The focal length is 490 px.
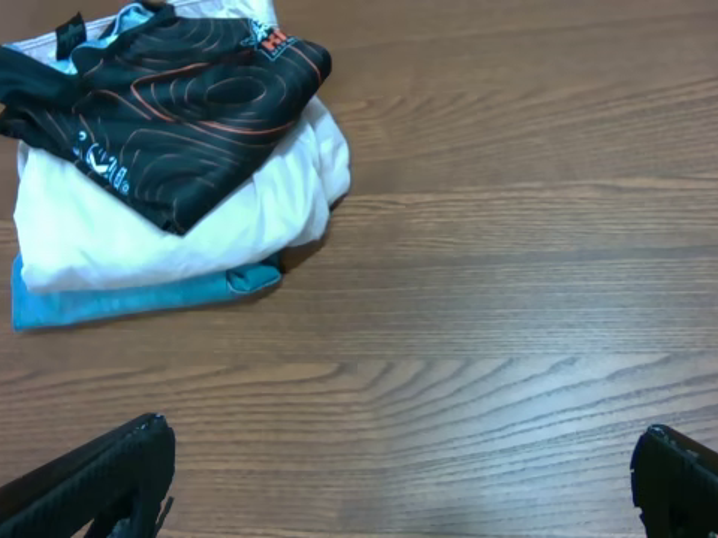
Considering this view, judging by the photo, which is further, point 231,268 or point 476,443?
point 231,268

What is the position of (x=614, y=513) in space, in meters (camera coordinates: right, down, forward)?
(0.170, 0.163, 0.305)

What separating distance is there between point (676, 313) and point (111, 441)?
0.395 m

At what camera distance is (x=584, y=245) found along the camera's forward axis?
39.4 cm

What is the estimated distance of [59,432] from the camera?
413 mm

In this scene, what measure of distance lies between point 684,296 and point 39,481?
0.415 m

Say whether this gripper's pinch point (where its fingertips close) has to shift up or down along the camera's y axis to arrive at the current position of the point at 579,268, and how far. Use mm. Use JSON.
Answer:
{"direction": "up", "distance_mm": 35}

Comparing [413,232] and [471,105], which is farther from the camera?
[471,105]

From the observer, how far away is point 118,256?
1.274ft

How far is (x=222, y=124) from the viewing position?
0.390m

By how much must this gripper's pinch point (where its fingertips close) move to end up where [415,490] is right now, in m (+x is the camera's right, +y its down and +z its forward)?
(0.031, 0.122, 0.243)

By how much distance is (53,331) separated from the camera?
0.459 metres

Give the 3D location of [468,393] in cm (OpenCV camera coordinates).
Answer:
(8.3, 9.4, 35.9)

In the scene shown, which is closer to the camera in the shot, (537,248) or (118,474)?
(118,474)

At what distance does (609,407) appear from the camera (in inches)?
13.16

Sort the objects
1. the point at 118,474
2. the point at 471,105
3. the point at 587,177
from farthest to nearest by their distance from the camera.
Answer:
1. the point at 471,105
2. the point at 587,177
3. the point at 118,474

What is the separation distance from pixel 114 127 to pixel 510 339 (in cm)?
34.6

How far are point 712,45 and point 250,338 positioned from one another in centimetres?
54.0

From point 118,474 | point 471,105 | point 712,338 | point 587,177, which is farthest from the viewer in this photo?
point 471,105

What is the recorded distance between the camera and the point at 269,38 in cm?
42.6

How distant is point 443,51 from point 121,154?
0.344 m

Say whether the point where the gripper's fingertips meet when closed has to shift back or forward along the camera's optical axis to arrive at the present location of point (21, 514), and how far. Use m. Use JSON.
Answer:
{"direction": "back", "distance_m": 0.031}

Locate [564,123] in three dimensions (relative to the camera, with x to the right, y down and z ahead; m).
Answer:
(0.201, -0.142, 0.455)

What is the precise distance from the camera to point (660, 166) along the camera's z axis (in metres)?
0.413

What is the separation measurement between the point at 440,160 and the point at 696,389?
0.287 metres

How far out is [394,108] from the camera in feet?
1.654

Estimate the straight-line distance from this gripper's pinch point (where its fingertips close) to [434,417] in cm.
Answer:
27.8
